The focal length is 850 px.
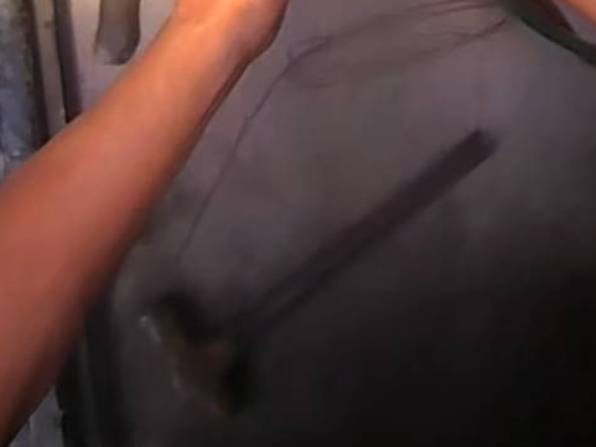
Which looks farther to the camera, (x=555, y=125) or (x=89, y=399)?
(x=555, y=125)

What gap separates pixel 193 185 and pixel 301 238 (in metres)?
0.11

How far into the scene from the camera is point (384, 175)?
784 mm

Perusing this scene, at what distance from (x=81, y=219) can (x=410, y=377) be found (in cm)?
48.2

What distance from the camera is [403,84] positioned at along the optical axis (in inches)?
30.92

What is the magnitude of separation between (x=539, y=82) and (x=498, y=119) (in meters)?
0.05

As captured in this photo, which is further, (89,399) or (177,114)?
(89,399)

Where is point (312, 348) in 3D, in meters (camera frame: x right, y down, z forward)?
(0.013, 0.112, 0.766)

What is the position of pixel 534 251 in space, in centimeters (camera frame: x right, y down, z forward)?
(21.7, 2.6, 78.6)

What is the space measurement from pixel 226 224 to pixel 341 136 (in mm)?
132

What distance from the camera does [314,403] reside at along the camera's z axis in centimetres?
76.0

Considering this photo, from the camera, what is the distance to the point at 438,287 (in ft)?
2.57

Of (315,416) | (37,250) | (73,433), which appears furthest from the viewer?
(315,416)

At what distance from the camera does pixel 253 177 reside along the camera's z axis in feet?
2.49

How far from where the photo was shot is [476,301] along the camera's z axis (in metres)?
0.78

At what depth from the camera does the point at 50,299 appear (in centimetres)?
34.6

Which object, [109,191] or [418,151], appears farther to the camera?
[418,151]

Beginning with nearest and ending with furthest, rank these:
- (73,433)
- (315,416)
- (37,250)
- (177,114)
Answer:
(37,250) < (177,114) < (73,433) < (315,416)

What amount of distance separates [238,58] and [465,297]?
17.92 inches

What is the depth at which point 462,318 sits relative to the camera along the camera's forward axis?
0.78 metres

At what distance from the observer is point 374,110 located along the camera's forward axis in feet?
2.56

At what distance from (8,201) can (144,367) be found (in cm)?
42.5

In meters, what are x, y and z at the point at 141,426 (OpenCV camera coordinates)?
(-0.137, 0.178, 0.745)
